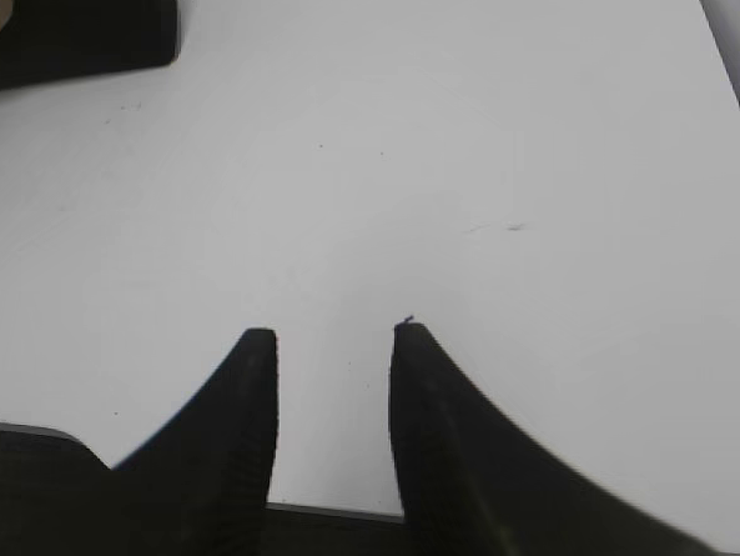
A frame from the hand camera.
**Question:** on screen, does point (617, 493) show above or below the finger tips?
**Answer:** Below.

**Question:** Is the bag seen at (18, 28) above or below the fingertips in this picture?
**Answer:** Above.

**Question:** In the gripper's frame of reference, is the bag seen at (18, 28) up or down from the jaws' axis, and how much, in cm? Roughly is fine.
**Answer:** Up: 4 centimetres.

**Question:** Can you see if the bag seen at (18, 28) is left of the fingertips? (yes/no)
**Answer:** Yes

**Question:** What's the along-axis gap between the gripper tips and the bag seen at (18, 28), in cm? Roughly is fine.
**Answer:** Approx. 35 centimetres.

